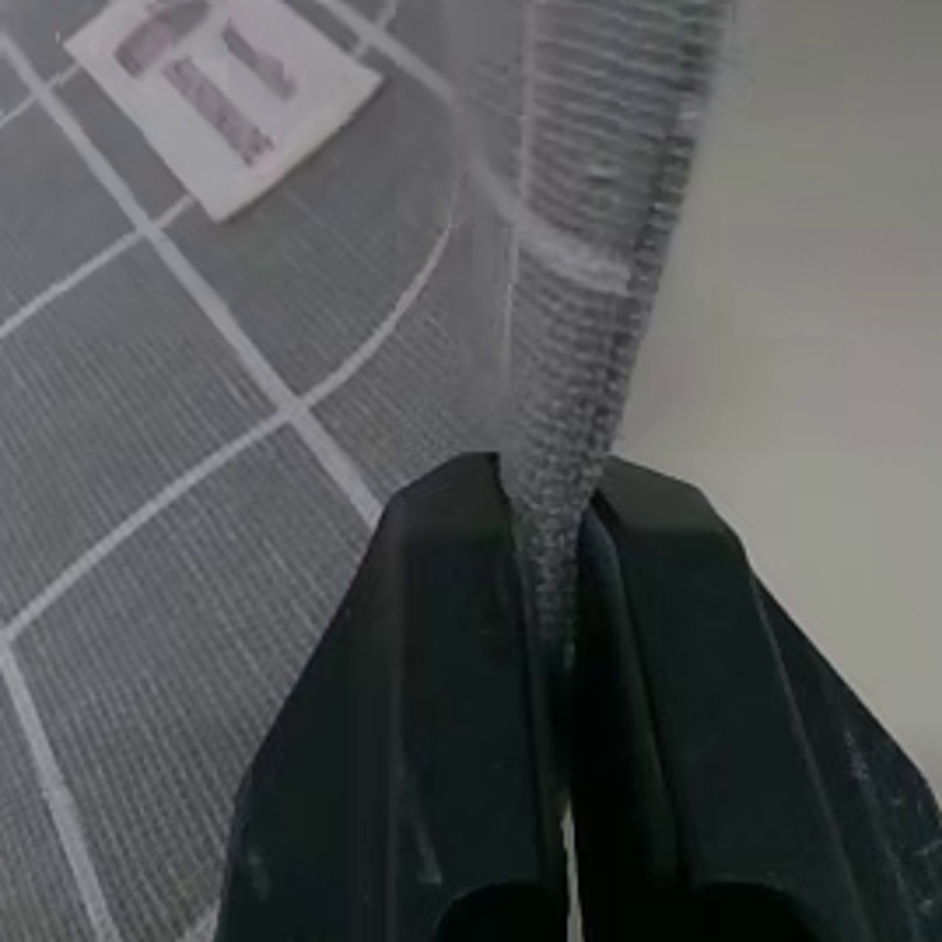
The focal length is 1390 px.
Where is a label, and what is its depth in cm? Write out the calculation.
Pixel: (236, 89)
Endpoints: (145, 135), (290, 8)
Size in pixels = √((290 - 145)² + (135 - 8)²) = 193 px
Real size ≈ 2.6 cm
Distance from the camera = focal length · real size / size in pixels = 1390 · 2.6 / 193 = 18.7 cm
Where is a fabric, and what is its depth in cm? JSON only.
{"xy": [96, 428], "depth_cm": 15.4}
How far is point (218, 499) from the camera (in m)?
0.137
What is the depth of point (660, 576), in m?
0.073
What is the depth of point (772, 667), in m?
0.069
